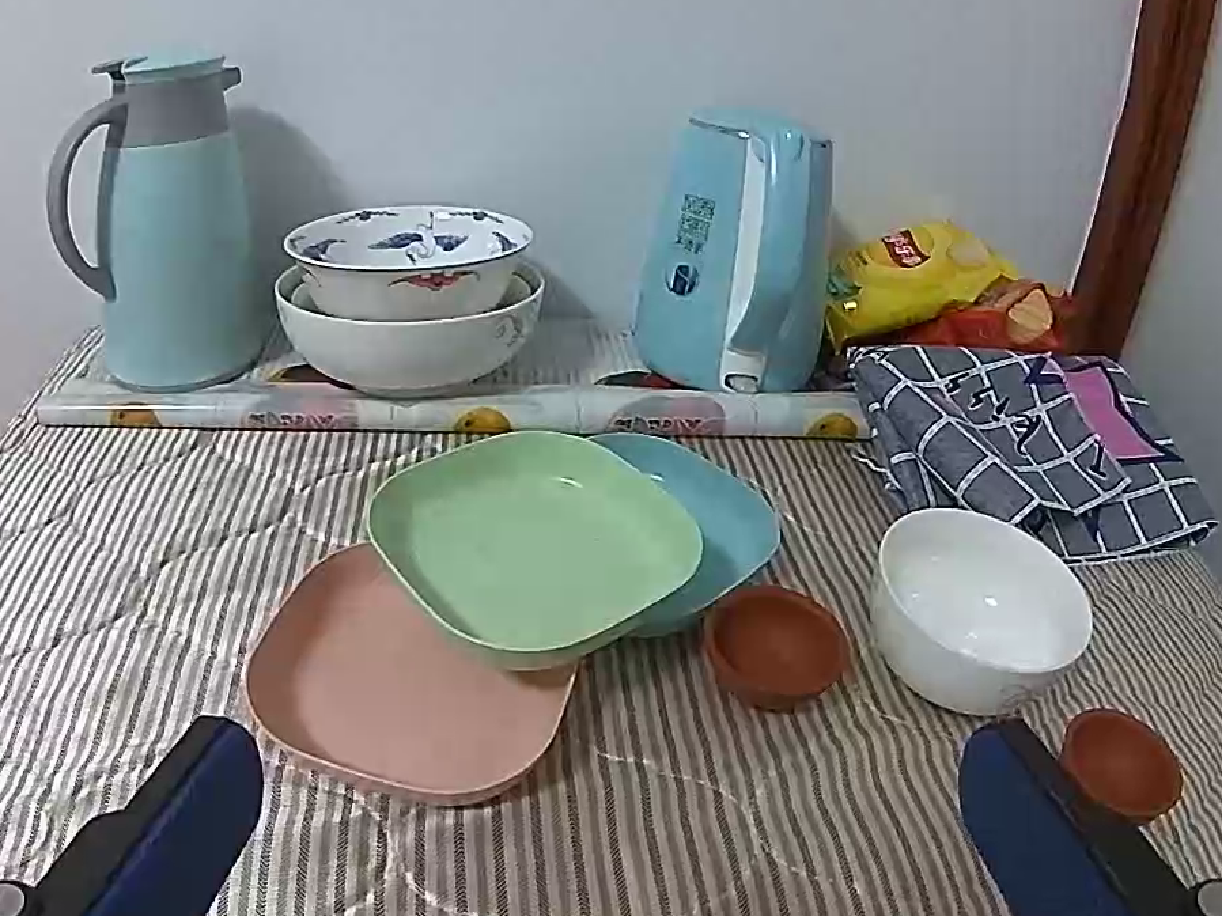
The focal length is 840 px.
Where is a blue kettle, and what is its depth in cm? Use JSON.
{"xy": [734, 246], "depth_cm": 55.8}
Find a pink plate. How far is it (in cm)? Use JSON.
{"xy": [397, 710], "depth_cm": 36.3}
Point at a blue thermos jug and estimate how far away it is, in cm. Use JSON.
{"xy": [174, 222], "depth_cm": 49.7}
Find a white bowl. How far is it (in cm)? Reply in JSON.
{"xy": [982, 608], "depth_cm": 43.2}
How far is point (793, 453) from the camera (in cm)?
58.3
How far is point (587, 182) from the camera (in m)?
0.666
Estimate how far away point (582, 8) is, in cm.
58.3
